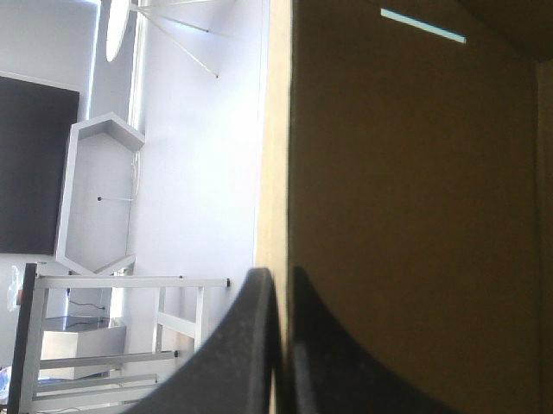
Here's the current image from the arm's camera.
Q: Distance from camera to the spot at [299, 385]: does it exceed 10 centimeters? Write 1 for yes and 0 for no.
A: 0
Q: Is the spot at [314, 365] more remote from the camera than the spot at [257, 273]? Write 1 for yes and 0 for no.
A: 0
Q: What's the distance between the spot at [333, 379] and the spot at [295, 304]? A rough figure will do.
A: about 3 centimeters
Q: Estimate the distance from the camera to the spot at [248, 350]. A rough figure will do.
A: about 8 centimeters
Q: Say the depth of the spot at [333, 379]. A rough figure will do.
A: about 7 centimeters
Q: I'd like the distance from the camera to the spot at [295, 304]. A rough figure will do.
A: about 9 centimeters
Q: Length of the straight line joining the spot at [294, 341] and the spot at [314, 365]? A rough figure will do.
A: about 1 centimeter
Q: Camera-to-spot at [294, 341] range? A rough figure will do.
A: about 8 centimeters
